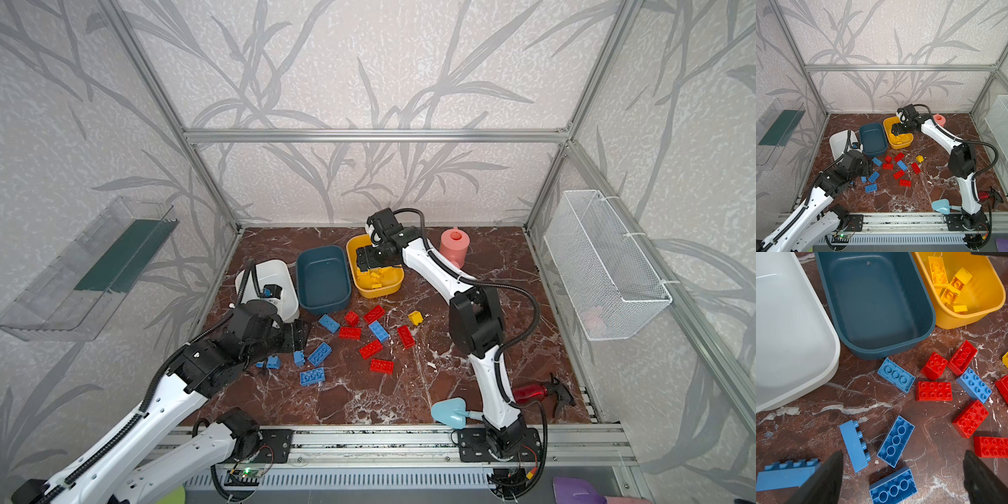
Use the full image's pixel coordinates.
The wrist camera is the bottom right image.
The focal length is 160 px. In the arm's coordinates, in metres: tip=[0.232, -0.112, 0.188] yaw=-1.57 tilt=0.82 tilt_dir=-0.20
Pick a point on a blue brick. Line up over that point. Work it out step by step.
Blue brick: at (892, 490)
Going straight down, the gripper lands at: (877, 441)
Offset right in the picture ≈ 0.025 m
Offset up in the picture ≈ -0.061 m
Picture right, in the arm's axes = (cos(yaw), sin(yaw)) = (cos(-1.57), sin(-1.57)) = (0.001, -1.000)
Picture up, in the arm's axes = (-sin(yaw), cos(yaw)) = (1.000, 0.001)
Move = offset right × picture right + offset up × picture up = 0.025 × (0.001, -1.000) + (-0.061) × (1.000, 0.001) = (-0.061, -0.025) m
Goal = tip + move = (0.232, -0.112) + (-0.061, -0.025) = (0.171, -0.137) m
Distance to move = √((-0.061)² + (-0.025)²) = 0.066 m
Lined up already (within 0.02 m)? 0.066 ≥ 0.02, so no
